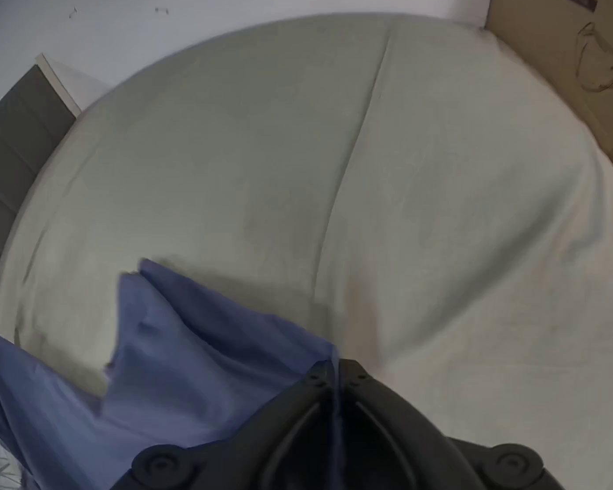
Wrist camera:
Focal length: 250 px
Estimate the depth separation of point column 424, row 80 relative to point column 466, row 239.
approx. 0.098 m
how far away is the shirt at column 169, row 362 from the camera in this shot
approx. 0.143 m
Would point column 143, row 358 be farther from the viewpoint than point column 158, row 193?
no
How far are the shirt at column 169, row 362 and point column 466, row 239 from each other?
approx. 0.220 m
